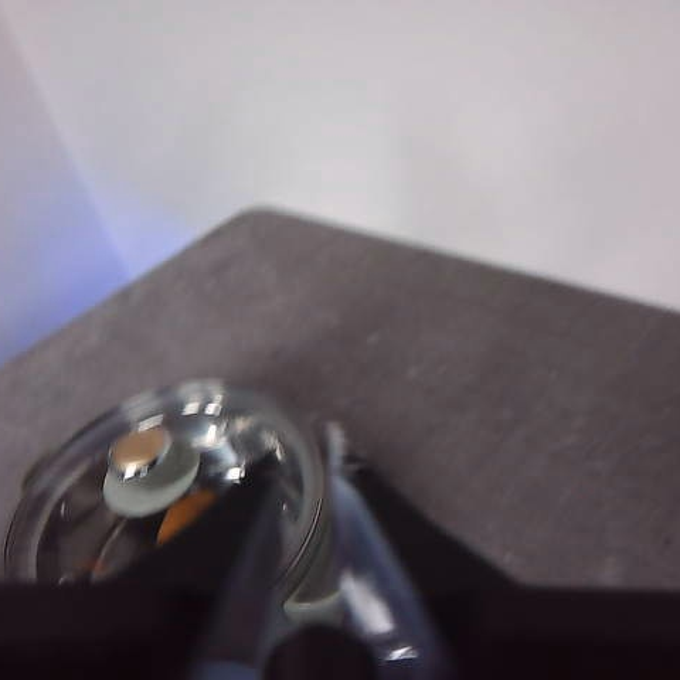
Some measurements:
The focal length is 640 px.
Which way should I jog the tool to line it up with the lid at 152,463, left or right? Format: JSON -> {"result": "left"}
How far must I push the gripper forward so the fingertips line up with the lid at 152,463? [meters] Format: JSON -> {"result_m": 0.259}
